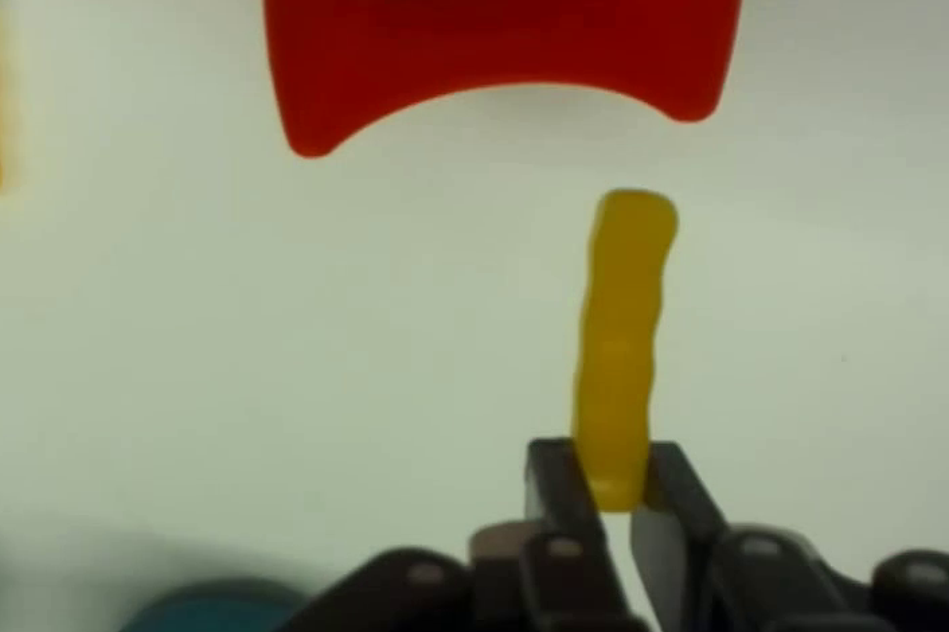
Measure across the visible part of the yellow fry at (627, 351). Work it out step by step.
Real size ≈ 1.2 cm
Edges: (580, 346), (653, 355)
Size in pixels = √((653 - 580)² + (355 - 346)²) = 74 px
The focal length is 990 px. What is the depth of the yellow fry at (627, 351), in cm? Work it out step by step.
Depth = focal length · real size / size in pixels = 990 · 1.2 / 74 = 16.1 cm
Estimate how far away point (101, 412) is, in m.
0.304
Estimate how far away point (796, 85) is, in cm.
23.1
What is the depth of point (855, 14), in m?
0.220
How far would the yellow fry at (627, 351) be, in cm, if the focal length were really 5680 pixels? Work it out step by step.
Depth = focal length · real size / size in pixels = 5680 · 1.2 / 74 = 92.1 cm
